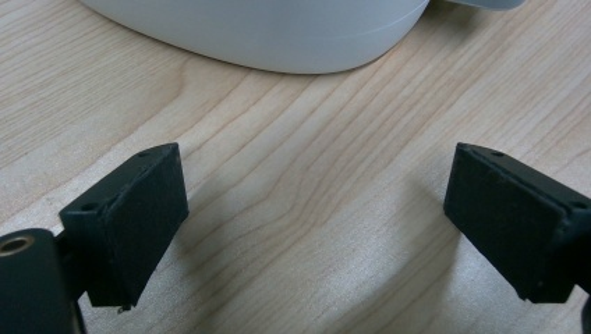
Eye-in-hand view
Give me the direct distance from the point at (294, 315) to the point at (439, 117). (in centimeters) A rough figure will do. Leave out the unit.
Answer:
9
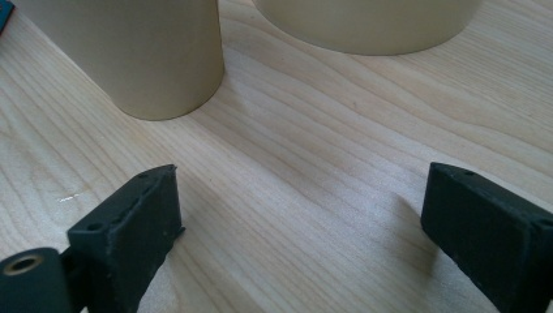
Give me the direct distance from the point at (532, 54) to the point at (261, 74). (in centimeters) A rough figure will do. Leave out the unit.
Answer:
13
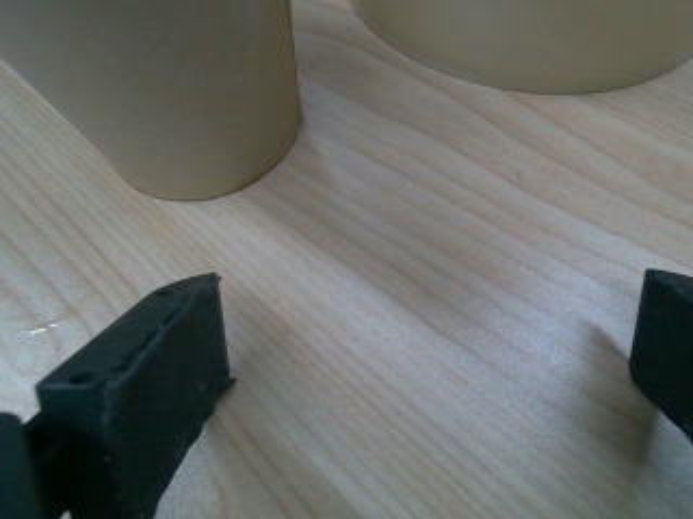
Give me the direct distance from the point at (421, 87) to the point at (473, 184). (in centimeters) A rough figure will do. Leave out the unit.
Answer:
4
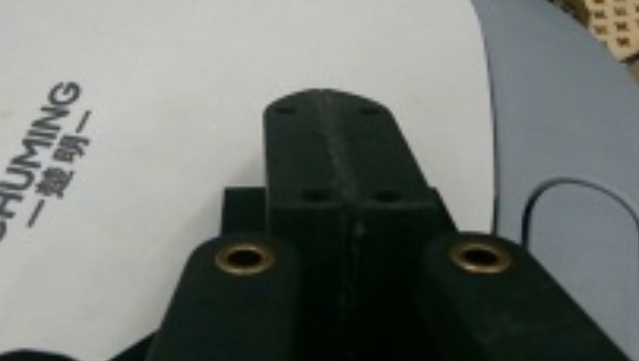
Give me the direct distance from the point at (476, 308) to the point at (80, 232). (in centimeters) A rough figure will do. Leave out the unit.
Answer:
7
